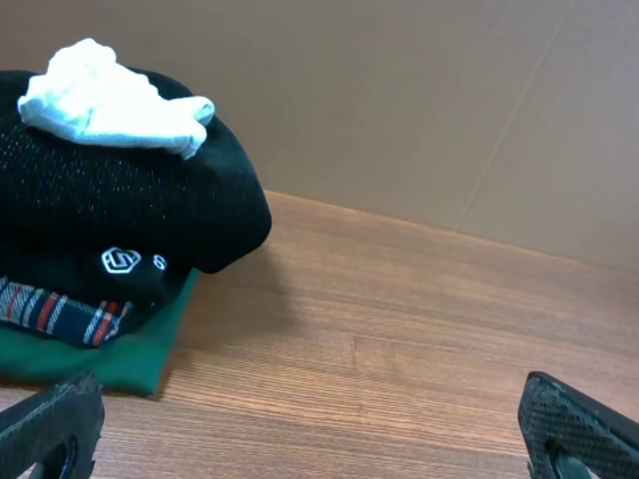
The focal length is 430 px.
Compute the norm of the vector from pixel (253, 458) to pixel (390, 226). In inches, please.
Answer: Around 16.1 inches
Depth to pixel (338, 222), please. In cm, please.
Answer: Around 58.7 centimeters
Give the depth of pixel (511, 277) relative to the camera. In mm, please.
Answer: Around 581 millimeters
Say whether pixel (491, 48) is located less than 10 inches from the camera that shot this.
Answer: No
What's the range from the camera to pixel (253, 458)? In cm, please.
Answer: Around 26.7 centimeters
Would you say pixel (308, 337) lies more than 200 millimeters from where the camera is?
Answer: Yes
